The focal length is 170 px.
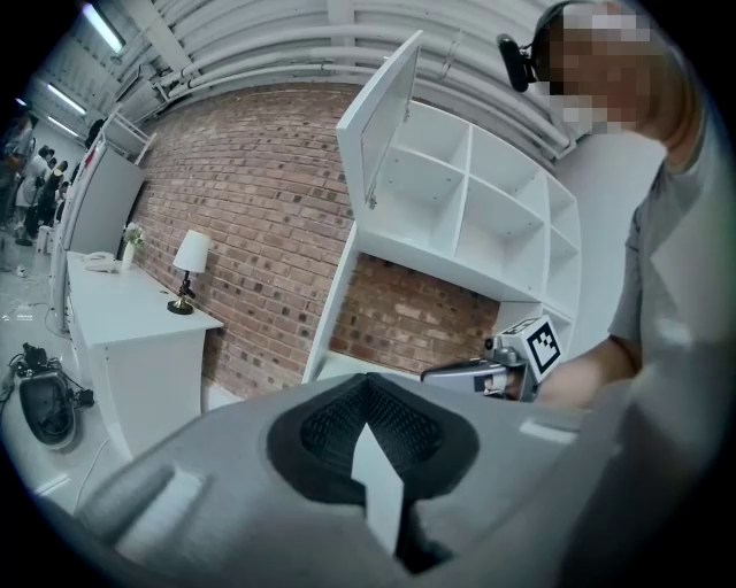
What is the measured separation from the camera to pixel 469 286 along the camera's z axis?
654mm

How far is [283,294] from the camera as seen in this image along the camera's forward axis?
0.752m

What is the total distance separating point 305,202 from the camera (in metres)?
0.770

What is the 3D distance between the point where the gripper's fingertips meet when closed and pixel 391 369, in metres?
0.717

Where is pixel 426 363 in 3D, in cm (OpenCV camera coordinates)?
(27.0, 34.3, 75.8)

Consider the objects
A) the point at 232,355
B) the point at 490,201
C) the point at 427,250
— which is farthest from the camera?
the point at 232,355

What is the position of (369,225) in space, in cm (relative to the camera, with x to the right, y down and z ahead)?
(0.4, -18.0, 46.2)

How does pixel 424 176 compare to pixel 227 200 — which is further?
pixel 227 200

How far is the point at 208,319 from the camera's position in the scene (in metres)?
0.673

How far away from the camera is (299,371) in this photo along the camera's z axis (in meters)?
0.743

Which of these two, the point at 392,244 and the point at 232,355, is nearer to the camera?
the point at 392,244

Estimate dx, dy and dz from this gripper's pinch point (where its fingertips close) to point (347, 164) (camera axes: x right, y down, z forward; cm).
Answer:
(-3.9, -24.5, 11.8)

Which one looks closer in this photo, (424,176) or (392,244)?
(392,244)

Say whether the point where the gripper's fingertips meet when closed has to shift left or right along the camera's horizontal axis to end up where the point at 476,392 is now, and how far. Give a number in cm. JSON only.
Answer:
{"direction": "right", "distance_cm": 11.4}

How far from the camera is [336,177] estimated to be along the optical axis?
2.557 ft

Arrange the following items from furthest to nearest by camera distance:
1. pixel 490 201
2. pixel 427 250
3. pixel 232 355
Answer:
pixel 232 355 → pixel 490 201 → pixel 427 250

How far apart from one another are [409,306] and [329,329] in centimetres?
37.7

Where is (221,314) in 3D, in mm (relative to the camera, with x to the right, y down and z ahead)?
(-759, 121, 736)

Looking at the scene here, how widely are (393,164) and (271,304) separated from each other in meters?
0.784

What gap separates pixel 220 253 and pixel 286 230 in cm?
40.5

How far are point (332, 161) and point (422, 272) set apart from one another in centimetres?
74.3

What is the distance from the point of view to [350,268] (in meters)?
0.626

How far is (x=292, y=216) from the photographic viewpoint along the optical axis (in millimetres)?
766

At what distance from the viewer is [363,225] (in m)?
0.459

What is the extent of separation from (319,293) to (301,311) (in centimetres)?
11.6

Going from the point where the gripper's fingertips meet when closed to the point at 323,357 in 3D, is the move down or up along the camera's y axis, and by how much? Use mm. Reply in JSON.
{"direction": "down", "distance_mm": 195}

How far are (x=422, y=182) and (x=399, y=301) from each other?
19.87 inches
